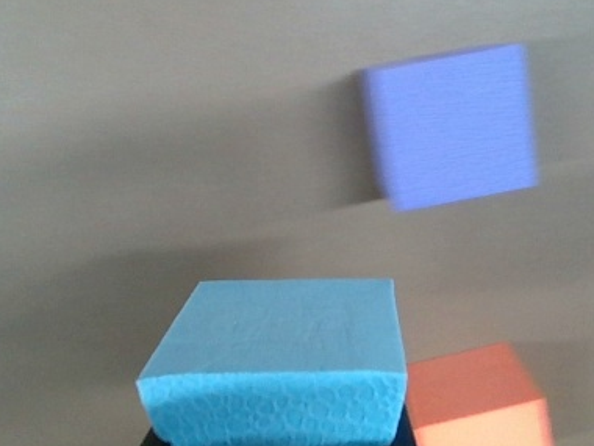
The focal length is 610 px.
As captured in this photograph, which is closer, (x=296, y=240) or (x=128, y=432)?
(x=296, y=240)

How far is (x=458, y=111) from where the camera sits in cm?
24.4

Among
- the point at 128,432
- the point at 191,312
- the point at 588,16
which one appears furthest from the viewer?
the point at 128,432

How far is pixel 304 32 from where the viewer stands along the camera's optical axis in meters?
0.29

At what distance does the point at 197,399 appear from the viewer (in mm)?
131

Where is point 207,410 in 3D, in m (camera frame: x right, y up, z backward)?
(-0.019, -0.041, -0.132)

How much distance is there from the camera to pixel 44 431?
0.36 m

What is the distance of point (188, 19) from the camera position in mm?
291

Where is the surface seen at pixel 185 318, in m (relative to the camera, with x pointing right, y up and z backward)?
(-0.028, -0.024, -0.155)

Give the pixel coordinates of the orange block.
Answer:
(483, 424)

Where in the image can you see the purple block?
(450, 125)

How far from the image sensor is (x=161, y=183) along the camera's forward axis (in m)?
0.32

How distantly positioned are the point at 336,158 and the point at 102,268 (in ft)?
0.45

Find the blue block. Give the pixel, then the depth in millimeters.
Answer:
(274,385), 129 millimeters

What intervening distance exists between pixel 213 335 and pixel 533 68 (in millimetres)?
228

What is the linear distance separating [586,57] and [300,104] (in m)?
0.14

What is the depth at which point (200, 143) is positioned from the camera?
308 mm

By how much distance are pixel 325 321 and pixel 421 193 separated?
0.395 feet

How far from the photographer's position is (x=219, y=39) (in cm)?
29.3

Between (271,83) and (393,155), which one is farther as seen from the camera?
(271,83)
